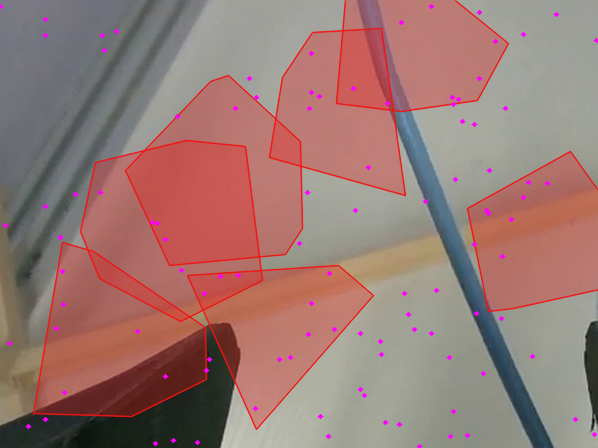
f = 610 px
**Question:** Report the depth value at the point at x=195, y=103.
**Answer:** 484mm

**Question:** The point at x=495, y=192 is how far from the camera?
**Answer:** 451mm

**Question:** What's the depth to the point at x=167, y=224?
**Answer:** 450mm

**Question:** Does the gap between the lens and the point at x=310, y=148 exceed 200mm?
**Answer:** yes

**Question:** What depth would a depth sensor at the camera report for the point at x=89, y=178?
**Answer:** 475mm

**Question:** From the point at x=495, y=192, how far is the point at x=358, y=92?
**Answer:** 133mm

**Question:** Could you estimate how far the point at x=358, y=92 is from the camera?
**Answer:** 484mm

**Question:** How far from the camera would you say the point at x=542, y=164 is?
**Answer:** 457mm

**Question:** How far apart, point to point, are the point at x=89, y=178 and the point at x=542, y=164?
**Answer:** 338mm

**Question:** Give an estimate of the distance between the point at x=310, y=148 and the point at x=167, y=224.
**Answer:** 116mm

